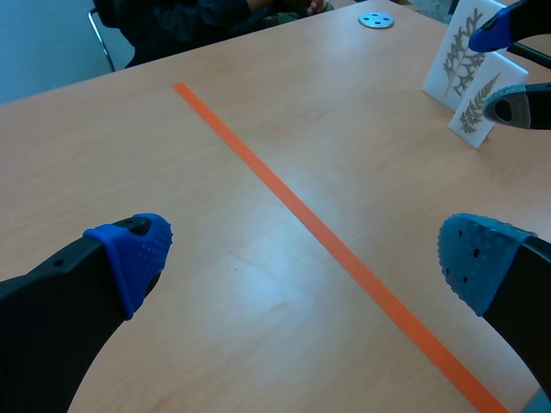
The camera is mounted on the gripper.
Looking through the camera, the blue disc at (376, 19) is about 69.1 centimeters away.
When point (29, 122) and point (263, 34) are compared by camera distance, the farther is point (263, 34).
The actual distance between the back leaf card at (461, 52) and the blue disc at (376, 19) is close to 28.1 centimeters.
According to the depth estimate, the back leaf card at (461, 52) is 47.5 centimeters from the camera.
